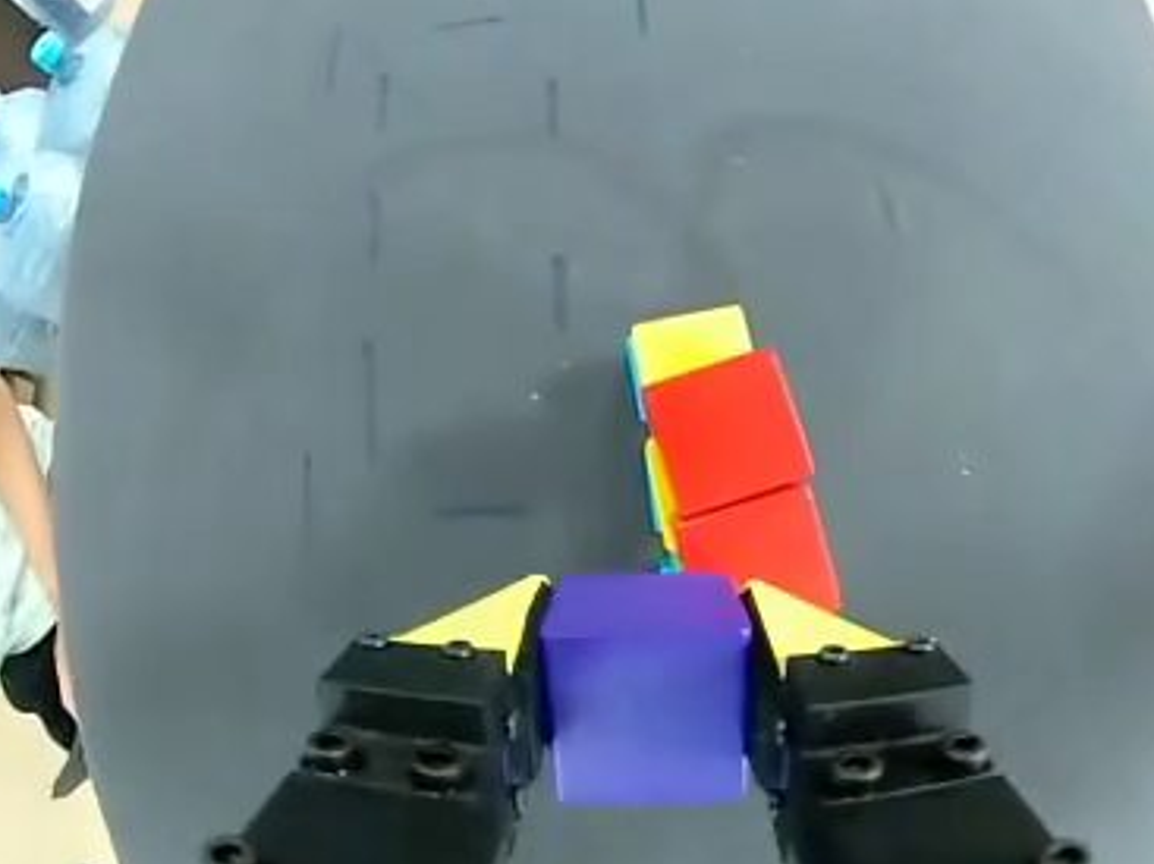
* **required jaw opening for the red plastic cube seen at (x=721, y=419):** 3.0 cm.
* **est. distance the red plastic cube seen at (x=721, y=419) to the purple cube seen at (x=646, y=651):** 6.4 cm.
